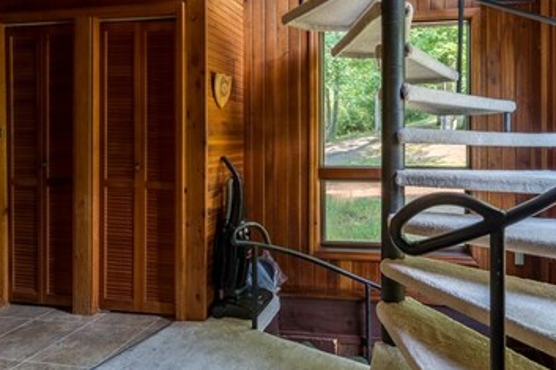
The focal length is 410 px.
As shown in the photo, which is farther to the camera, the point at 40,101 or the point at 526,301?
the point at 40,101

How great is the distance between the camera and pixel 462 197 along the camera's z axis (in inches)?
42.1

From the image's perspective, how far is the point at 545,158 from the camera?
265 centimetres

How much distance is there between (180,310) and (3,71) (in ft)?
6.81

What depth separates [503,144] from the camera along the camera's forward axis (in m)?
1.85

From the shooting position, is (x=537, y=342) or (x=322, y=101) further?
(x=322, y=101)

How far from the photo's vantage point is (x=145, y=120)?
2.93 metres

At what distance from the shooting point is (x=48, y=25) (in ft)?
9.83

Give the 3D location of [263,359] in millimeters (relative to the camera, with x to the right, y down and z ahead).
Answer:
(-52, 925, 2369)

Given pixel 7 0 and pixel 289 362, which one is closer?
pixel 289 362

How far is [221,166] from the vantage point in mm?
3064

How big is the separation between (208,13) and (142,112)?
809mm

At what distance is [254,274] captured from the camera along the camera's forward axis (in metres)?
2.75

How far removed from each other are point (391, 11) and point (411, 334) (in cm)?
137

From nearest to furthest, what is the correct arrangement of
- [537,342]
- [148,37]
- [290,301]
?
[537,342] → [148,37] → [290,301]

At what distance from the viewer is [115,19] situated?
2866mm

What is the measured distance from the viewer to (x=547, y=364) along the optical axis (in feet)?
8.37

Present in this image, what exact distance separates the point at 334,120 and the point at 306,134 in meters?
0.26

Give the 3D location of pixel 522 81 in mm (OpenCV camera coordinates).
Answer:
(1771, -751, 2696)

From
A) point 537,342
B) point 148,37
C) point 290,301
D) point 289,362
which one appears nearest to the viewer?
point 537,342

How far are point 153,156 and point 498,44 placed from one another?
8.46 feet

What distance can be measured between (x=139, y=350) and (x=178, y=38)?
1.90m

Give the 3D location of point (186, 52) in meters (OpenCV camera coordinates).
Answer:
(-0.58, -0.89, 2.75)
